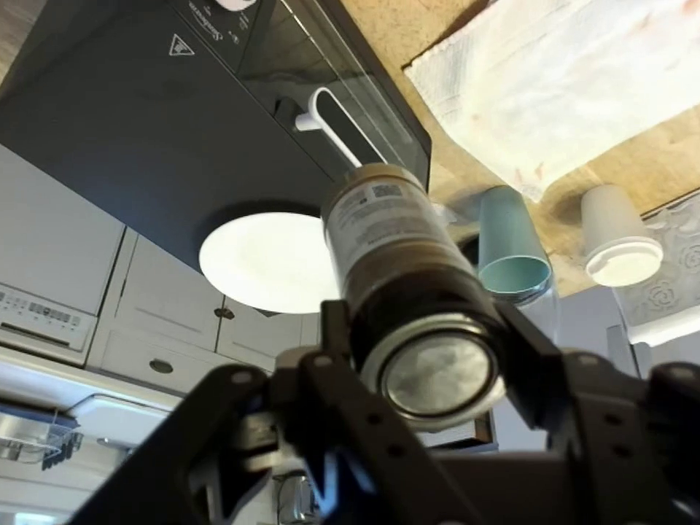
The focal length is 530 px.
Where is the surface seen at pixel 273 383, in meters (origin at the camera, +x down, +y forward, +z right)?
(0.028, 0.122, -0.018)

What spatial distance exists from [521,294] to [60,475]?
156.7 centimetres

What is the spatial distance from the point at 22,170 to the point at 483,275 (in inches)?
56.67

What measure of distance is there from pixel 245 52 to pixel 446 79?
0.940ft

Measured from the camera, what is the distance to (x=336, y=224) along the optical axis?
194 mm

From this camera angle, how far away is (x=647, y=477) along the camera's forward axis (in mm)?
81

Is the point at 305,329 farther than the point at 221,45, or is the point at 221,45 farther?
the point at 305,329

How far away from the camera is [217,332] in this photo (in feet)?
6.309

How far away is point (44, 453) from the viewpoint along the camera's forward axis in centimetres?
156.8

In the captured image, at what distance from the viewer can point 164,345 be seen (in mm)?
1710

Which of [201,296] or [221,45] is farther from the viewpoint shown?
[201,296]

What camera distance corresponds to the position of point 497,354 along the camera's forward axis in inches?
5.76

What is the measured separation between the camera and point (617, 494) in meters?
0.077

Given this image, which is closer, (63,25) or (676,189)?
(63,25)

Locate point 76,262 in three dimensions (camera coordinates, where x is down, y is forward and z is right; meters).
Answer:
(-0.001, 1.546, -0.812)

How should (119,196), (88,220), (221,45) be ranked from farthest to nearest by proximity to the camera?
(88,220) → (119,196) → (221,45)

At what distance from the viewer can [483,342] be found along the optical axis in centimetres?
14.3

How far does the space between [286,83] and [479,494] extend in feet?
1.191

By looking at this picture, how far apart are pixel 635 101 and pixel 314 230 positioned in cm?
41.3

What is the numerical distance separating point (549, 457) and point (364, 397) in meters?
0.034

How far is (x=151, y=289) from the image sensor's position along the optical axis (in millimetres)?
1723

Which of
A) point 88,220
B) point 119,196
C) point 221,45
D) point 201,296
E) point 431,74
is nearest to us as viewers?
point 221,45

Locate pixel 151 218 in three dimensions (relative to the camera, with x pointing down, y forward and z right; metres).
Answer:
(-0.041, 0.483, -0.183)
